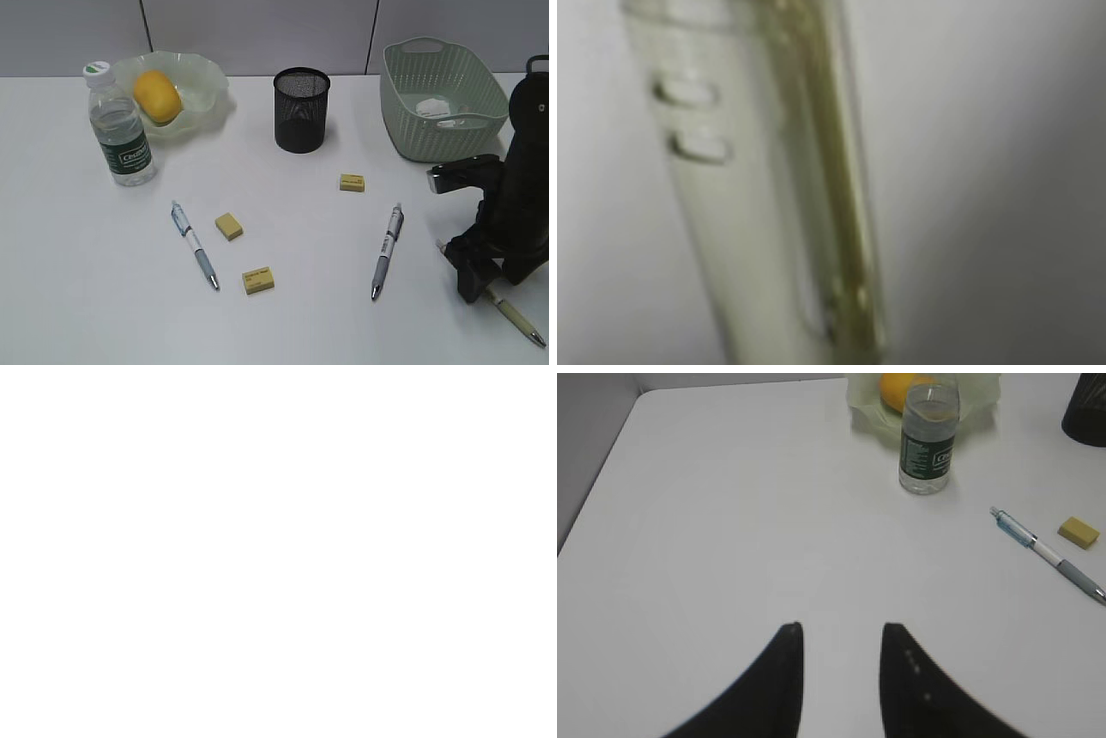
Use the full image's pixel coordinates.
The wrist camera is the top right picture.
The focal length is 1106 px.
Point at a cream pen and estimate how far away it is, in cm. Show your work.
Location: (790, 332)
Edge pixels: (714, 326), (880, 281)
Size in the image = √((880 − 714)² + (326 − 281)²) = 172 px
Physical size ≈ 1.6 cm
Depth = focal length × physical size ÷ size in the image = 1106 × 1.6 ÷ 172 = 10.3 cm
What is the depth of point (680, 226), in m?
0.105
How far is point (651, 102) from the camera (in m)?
0.095
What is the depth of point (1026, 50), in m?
0.095
